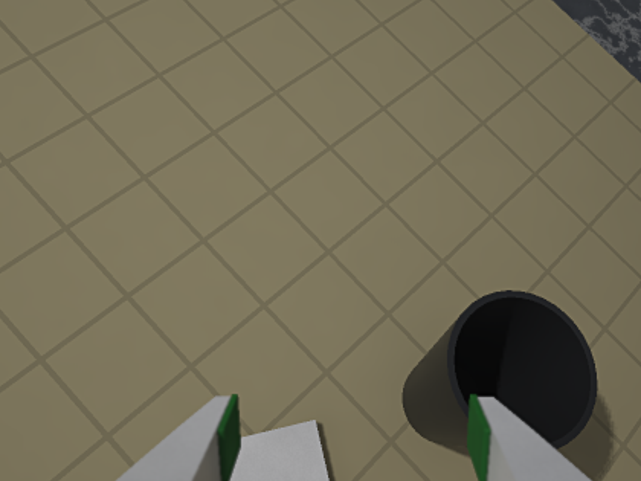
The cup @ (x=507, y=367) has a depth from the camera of 27.9 centimetres.
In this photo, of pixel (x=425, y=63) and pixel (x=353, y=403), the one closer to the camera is pixel (x=353, y=403).
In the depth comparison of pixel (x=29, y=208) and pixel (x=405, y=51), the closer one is pixel (x=29, y=208).
